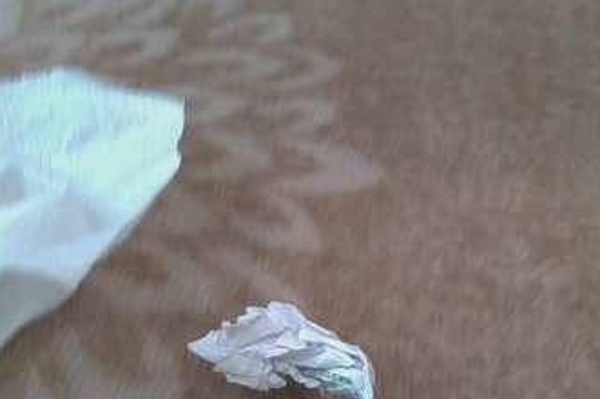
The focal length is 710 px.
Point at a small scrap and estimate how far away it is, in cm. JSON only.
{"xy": [280, 347], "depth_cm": 22.6}
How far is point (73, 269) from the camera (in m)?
0.238
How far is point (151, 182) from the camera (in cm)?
26.5
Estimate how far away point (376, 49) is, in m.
0.424
